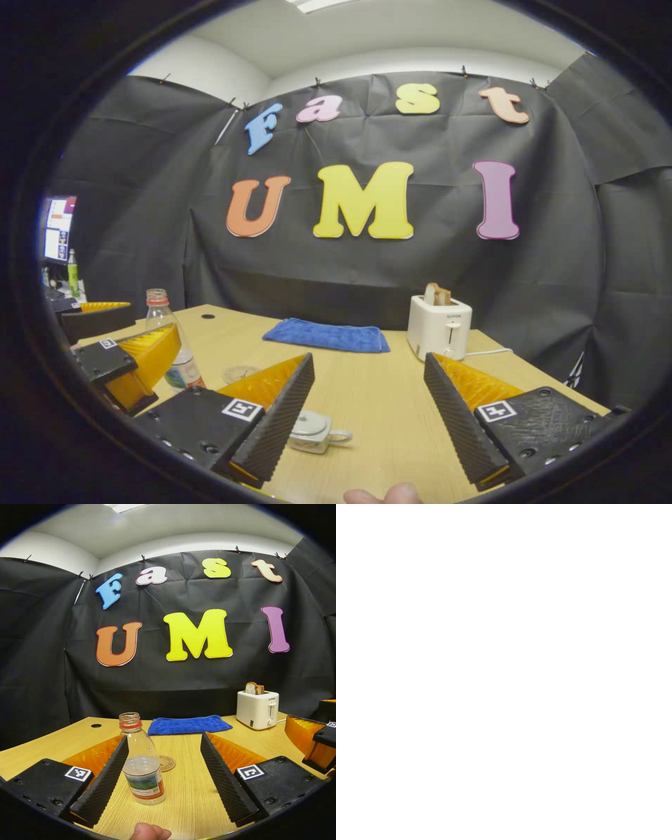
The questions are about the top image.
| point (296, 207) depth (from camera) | 85 centimetres |
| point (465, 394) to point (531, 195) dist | 77 centimetres |
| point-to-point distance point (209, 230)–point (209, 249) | 10 centimetres |
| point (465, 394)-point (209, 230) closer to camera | point (465, 394) |
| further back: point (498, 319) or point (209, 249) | point (209, 249) |
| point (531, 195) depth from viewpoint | 50 centimetres |
